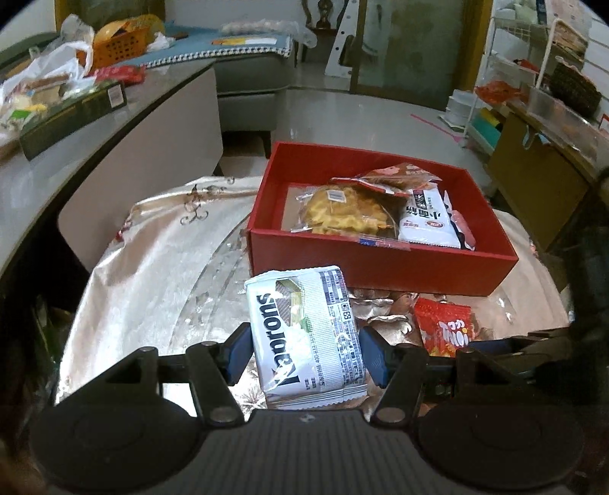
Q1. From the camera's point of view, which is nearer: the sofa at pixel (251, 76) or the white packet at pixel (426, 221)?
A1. The white packet.

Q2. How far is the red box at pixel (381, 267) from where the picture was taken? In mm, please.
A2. 265 mm.

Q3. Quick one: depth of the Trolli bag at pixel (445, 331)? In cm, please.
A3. 25.8 cm.

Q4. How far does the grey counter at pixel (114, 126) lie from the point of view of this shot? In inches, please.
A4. 11.1 in.

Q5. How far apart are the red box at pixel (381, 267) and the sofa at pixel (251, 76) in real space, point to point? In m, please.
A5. 0.729 m.

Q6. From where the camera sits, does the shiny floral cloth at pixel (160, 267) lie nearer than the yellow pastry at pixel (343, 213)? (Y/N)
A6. N.

